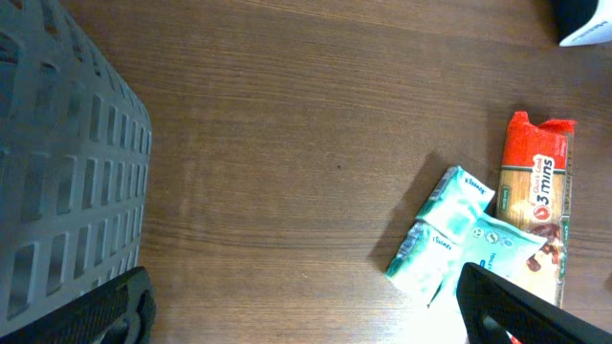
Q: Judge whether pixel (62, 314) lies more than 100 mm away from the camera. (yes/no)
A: no
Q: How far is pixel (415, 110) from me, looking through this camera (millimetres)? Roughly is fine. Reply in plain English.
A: It's roughly 379 mm from the lens.
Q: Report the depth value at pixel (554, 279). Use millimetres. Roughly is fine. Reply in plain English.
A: The camera is 358 mm from pixel (554, 279).
